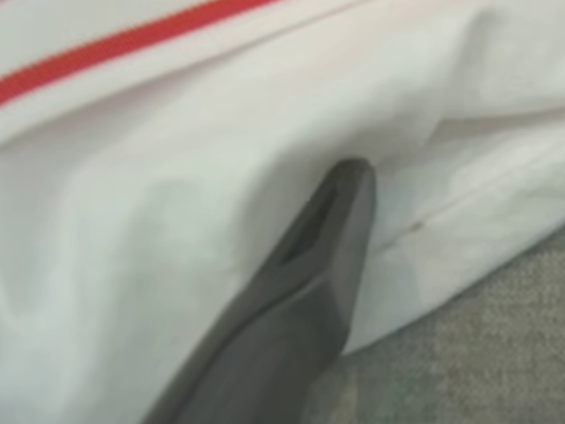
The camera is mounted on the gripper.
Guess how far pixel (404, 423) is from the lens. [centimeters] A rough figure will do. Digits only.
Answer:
11
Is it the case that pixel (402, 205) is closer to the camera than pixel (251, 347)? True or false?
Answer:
false
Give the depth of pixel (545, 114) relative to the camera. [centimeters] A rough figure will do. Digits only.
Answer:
9
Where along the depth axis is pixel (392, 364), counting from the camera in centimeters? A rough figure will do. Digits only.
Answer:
11
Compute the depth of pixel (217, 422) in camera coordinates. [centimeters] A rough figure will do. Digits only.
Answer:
7
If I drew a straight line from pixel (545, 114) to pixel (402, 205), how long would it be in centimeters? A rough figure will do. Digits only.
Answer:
3
